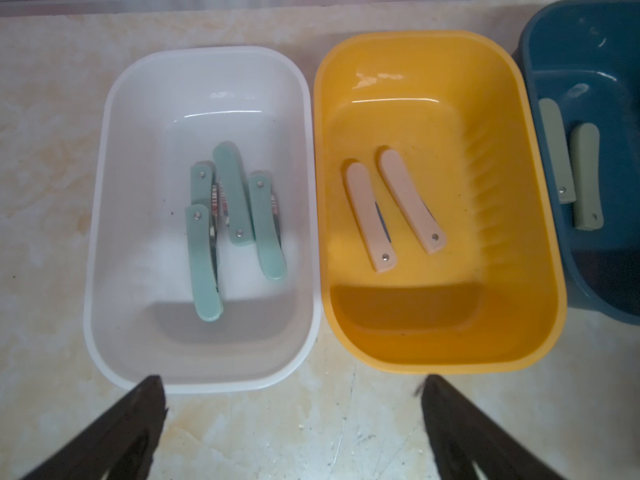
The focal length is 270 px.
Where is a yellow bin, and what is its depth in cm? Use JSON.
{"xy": [467, 309], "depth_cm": 23.8}
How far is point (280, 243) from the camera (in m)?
0.25
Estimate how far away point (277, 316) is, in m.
0.24
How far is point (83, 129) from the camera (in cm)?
28.2
